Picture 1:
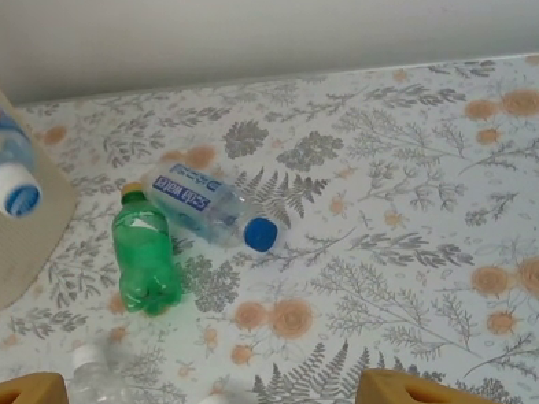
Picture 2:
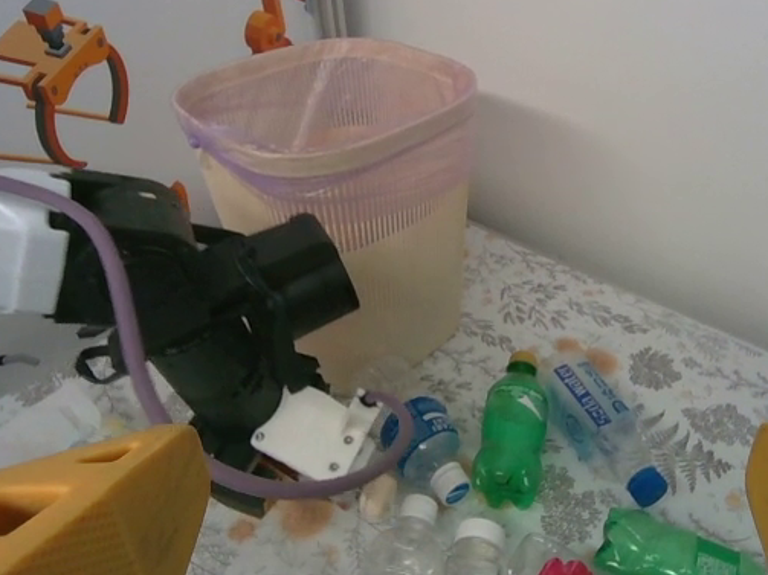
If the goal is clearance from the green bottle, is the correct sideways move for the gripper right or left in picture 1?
Right.
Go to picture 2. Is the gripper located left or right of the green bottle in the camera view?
Left.
